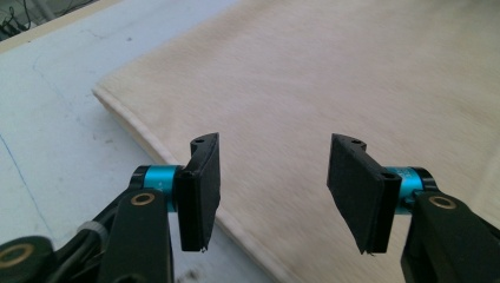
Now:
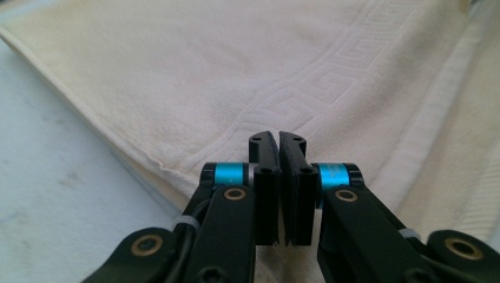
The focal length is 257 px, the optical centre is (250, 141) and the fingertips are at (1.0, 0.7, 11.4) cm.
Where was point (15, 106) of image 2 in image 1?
[67, 123]
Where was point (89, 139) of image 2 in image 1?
[138, 160]
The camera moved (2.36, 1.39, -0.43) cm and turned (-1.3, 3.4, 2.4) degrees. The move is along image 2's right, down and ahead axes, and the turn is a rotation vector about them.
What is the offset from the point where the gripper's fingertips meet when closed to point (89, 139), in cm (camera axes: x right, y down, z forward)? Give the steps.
Match in image 1: (138, 160)
Lens distortion: small
Corrected for the turn = (138, 160) rotated by (1.3, -3.4, -2.4) degrees = (120, 160)
Disparity in x = 120 - 89 = 31 px
Pixels from centre = 120 - 250 = -130 px
Depth = (focal length * move right - pixels from centre * move ahead) / disparity = (257 * 2.36 - (-130) * (-0.43)) / 31 = (606.52 - 55.9) / 31 = 550.62 / 31 = 17.8 cm
Right of the camera: about -11.3 cm
Down from the camera: about -0.1 cm
Offset = (right, down, depth) - fingertips = (-11.3, -0.1, 17.8) - (1.0, 0.7, 11.4) = (-12.3, -0.8, 6.4) cm
Between the fingers? no
